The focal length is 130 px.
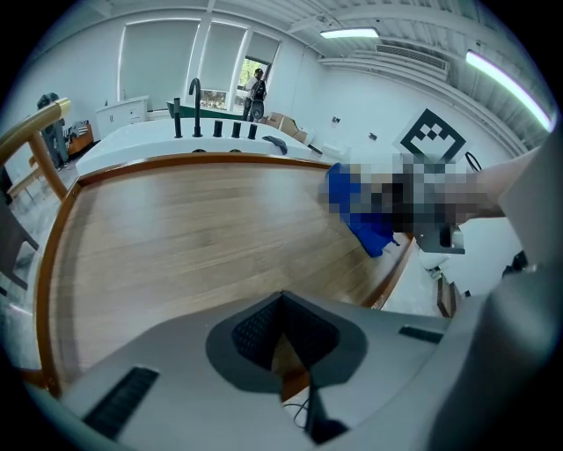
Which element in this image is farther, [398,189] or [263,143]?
[263,143]

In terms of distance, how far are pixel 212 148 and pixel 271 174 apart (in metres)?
0.608

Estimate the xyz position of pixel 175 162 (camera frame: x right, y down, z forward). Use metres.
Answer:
(-0.161, -0.099, 0.162)

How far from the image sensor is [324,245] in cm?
16.7

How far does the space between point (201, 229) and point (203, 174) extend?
98 millimetres

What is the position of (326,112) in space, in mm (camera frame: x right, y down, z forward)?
(1257, -3113, 2850)

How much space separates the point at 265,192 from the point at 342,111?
404.6 centimetres

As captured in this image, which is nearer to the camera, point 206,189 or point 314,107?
point 206,189

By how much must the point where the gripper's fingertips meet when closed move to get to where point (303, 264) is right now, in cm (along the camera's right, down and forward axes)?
(1.6, -1.2, 3.0)

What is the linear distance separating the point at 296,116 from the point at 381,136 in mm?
2422

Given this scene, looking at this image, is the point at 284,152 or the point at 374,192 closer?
the point at 374,192

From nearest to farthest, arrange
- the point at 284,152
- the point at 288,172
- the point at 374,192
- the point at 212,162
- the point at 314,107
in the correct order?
the point at 374,192, the point at 212,162, the point at 288,172, the point at 284,152, the point at 314,107

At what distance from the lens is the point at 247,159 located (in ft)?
0.729

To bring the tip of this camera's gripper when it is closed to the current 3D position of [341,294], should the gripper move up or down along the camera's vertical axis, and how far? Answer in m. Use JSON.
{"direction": "down", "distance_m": 0.021}

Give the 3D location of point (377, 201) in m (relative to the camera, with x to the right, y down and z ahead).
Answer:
(0.133, -0.035, 0.157)

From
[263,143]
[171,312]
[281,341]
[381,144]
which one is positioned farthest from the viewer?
[381,144]

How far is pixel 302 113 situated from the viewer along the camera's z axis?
3210 mm

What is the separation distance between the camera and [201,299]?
3.53 inches

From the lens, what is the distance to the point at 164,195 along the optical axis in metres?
0.132

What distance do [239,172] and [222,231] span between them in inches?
4.63

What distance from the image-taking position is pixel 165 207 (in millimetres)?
124

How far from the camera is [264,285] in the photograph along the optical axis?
11.4 centimetres

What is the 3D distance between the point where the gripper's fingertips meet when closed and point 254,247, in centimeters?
5.3

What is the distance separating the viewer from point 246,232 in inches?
5.59

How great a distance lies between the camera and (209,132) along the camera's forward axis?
0.608 meters

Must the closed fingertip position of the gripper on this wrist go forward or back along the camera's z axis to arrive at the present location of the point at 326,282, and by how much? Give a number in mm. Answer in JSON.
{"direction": "forward", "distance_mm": 25}

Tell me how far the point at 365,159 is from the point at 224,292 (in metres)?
3.571
